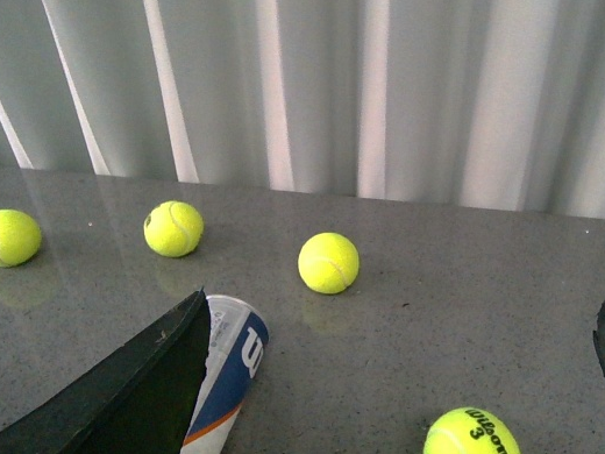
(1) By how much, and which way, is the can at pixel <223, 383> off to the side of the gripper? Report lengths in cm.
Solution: From here, 10.7 cm left.
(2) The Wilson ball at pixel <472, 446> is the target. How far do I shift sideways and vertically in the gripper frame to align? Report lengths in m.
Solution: It's 0.066 m right and 0.214 m down in the gripper's frame.
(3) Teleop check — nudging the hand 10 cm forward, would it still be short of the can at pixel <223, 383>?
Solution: yes
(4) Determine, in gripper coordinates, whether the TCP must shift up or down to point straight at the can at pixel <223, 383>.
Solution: For pointing at the can at pixel <223, 383>, the required vertical shift in the gripper frame is down.
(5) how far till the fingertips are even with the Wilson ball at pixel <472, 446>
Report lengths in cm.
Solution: About 10.3 cm.
